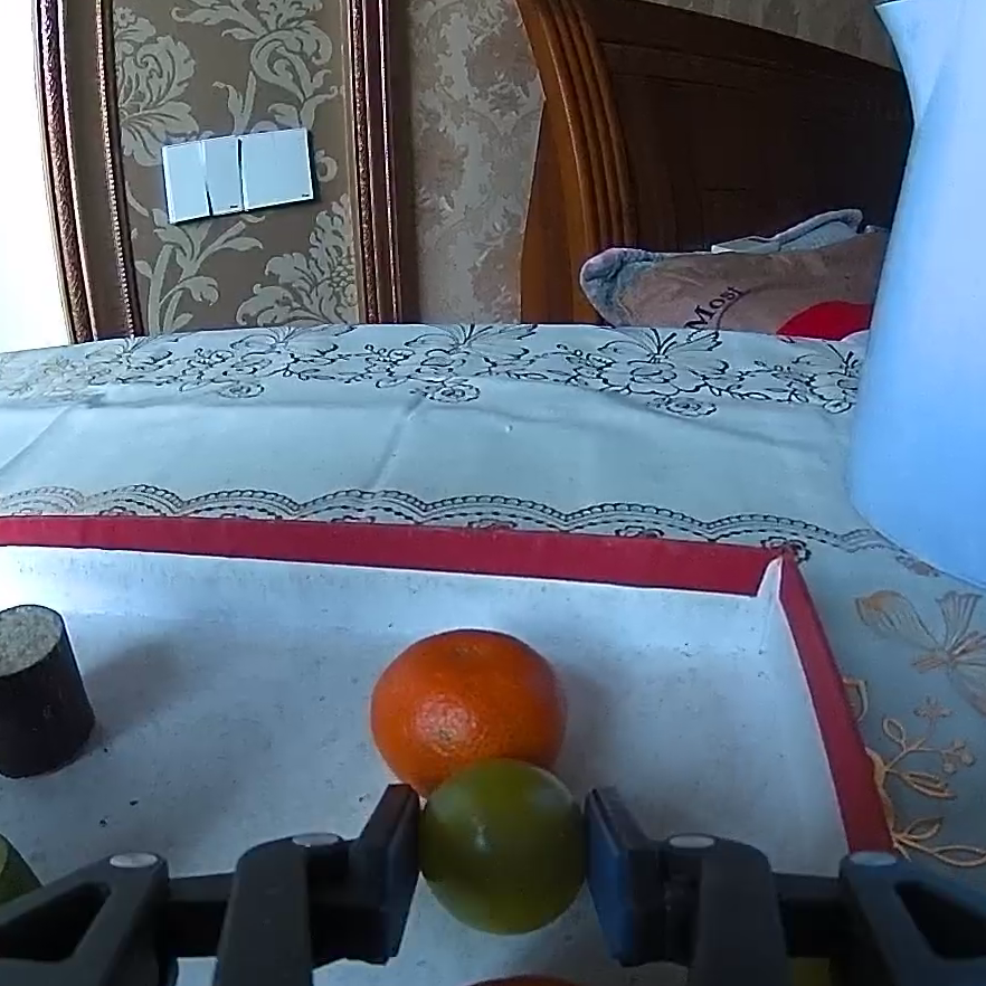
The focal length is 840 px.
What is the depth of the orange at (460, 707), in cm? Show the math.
Physical size ≈ 4.2 cm
Opposite edges: (371, 727), (559, 687)
Apparent size = √((559 − 371)² + (727 − 687)²) = 192 px
Depth = focal length × physical size ÷ apparent size = 840 × 4.2 ÷ 192 = 18.4 cm
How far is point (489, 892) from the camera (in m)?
0.13
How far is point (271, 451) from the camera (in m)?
0.37
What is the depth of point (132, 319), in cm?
81.2
